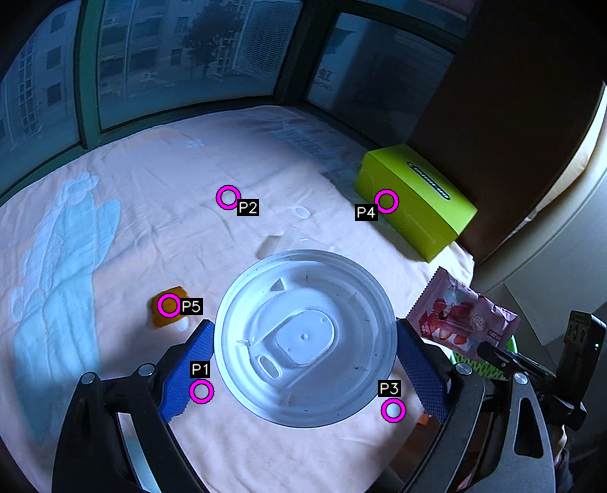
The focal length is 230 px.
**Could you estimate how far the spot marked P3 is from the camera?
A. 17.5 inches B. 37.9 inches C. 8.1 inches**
C

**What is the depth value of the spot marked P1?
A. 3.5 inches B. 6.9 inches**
B

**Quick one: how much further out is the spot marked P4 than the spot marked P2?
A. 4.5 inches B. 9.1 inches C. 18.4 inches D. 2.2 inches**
D

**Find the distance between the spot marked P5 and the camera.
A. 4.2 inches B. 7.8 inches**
B

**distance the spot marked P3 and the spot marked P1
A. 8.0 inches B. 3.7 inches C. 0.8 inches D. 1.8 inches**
A

